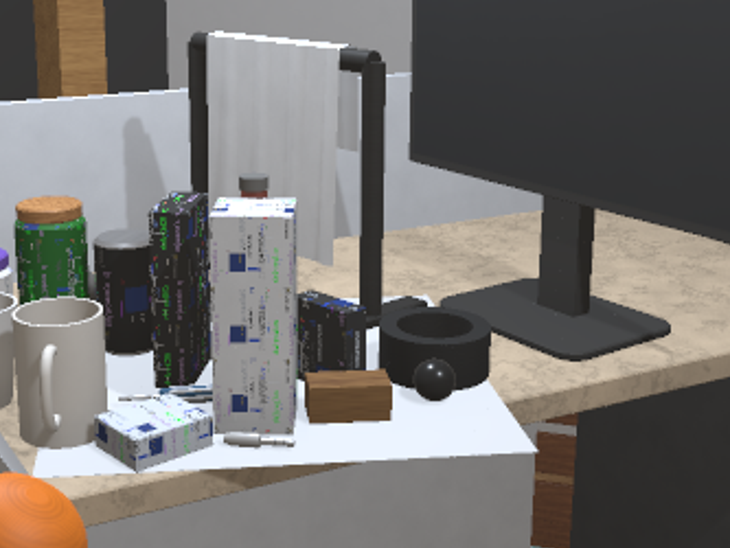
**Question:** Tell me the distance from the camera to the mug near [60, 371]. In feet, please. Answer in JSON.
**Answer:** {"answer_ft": 3.2}

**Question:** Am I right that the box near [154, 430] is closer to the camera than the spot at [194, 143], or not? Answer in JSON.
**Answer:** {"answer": true}

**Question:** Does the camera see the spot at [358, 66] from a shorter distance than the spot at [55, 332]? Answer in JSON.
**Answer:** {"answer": false}

